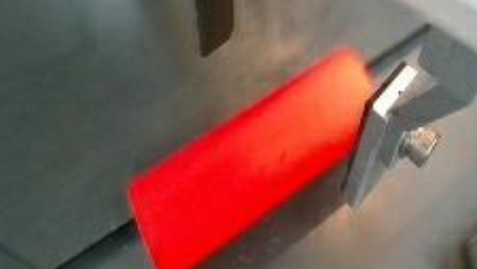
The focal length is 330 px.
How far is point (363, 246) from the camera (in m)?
0.207
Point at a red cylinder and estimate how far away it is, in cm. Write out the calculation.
Pixel: (193, 202)
Endpoints: (143, 237), (371, 85)
Apparent size = sqrt((371 - 143)^2 + (237 - 85)^2) = 274 px
Actual size ≈ 14.8 cm
Depth = focal length * actual size / apparent size = 330 * 14.8 / 274 = 17.8 cm
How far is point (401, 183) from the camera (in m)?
0.226
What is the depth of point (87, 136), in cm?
20.0
